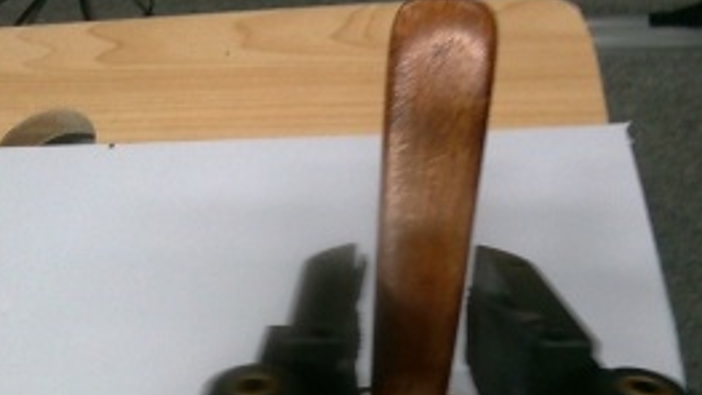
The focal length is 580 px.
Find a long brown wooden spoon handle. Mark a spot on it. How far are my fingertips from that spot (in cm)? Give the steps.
Where the fingertips would meet: at (402, 302), depth ≈ 11.2 cm
Long brown wooden spoon handle: at (441, 44), depth ≈ 7.1 cm
Ahead = object depth - fingertip depth = 7.1 - 11.2 = -4.1 cm
Right of the fingertips ≈ 0.2 cm
Down from the fingertips ≈ -3.4 cm
Distance = √(ahead² + right² + down²) = √((-4.1)² + 0.2² + (-3.4)²) = 5.3 cm
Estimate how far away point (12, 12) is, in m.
1.315
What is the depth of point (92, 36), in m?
0.303
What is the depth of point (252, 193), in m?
0.218
